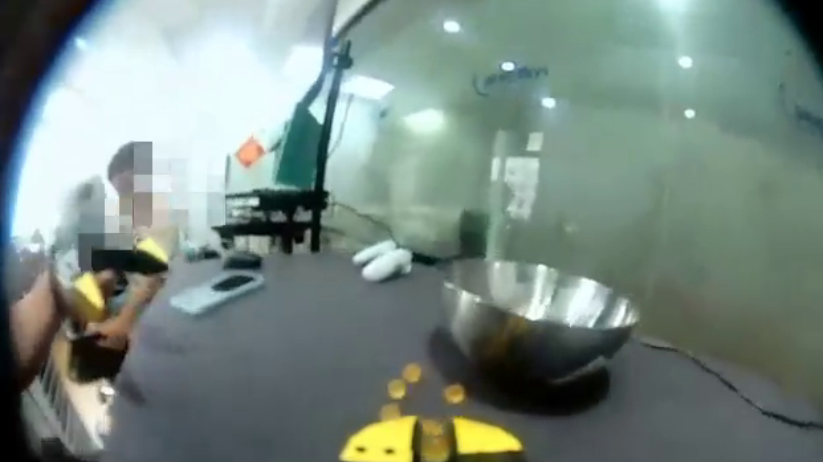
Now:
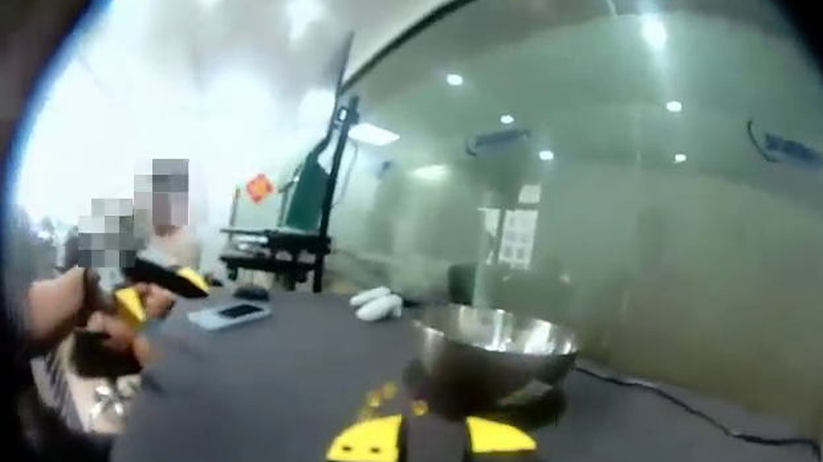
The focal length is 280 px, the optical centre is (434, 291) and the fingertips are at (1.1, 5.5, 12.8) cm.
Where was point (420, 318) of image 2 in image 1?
[451, 279]
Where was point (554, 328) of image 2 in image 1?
[602, 290]
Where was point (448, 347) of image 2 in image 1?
[489, 314]
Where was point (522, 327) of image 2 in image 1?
[564, 285]
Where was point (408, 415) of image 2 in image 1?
[431, 411]
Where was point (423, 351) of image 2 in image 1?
[454, 319]
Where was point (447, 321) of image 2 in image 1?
[479, 280]
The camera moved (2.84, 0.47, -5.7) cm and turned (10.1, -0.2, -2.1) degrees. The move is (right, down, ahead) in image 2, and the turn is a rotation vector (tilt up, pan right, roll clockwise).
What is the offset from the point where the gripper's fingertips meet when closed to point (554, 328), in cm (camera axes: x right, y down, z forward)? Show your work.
Same point in image 1: (602, 290)
Lens distortion: too large to triangulate
Estimated depth ≈ 34.4 cm
Right of the camera ≈ 15.9 cm
Down from the camera ≈ 4.9 cm
Offset = (right, down, depth) − fingertips = (15.9, 4.9, 34.4) − (1.1, 5.5, 12.8) = (14.8, -0.6, 21.6) cm
Is that point where the fingertips would close? no
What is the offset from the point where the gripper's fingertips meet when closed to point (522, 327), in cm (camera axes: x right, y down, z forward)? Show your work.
Same point in image 1: (564, 285)
Lens distortion: too large to triangulate
Estimated depth ≈ 37.2 cm
Right of the camera ≈ 12.3 cm
Down from the camera ≈ 5.0 cm
Offset = (right, down, depth) − fingertips = (12.3, 5.0, 37.2) − (1.1, 5.5, 12.8) = (11.2, -0.5, 24.4) cm
Is that point where the fingertips would close? no
